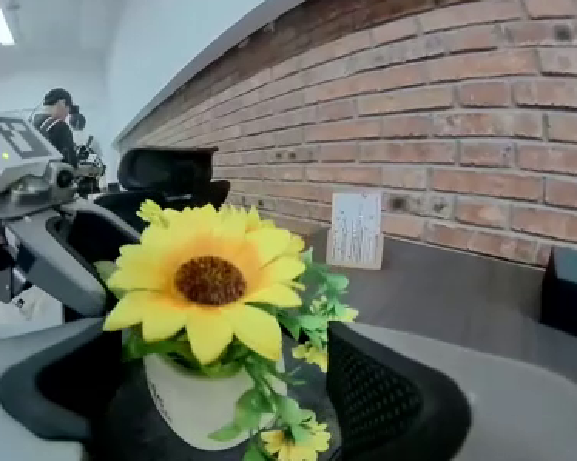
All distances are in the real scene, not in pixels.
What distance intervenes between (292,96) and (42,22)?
120.80 inches

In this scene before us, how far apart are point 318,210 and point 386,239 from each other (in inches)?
9.50

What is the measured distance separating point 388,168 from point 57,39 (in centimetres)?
369.2

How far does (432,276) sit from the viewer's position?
1.344ft

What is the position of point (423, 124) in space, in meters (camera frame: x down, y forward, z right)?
(-0.232, 0.501, 0.321)

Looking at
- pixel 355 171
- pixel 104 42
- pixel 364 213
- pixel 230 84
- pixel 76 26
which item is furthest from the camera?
pixel 104 42

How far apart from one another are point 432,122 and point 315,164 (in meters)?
0.35

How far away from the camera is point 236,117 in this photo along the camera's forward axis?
0.92 metres

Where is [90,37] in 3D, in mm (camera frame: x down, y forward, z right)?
(-2370, 1597, -2233)

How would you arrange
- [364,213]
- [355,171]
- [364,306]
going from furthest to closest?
1. [355,171]
2. [364,213]
3. [364,306]

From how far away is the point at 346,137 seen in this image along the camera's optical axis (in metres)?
0.64

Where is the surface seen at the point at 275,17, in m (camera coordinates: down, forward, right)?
(-0.684, 0.598, 0.001)

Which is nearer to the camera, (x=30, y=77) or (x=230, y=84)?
(x=230, y=84)

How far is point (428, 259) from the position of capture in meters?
0.48

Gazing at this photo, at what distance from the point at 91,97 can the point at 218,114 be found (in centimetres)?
289.1

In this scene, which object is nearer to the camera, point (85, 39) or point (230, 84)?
point (230, 84)

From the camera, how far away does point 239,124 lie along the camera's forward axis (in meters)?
0.92

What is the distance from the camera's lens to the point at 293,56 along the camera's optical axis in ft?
2.15

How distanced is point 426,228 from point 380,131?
26.4cm

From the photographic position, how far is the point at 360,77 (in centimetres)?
55.8

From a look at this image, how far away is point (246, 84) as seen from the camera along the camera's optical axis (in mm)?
824

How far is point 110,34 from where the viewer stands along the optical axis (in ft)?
5.55

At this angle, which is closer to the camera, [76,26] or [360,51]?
[360,51]
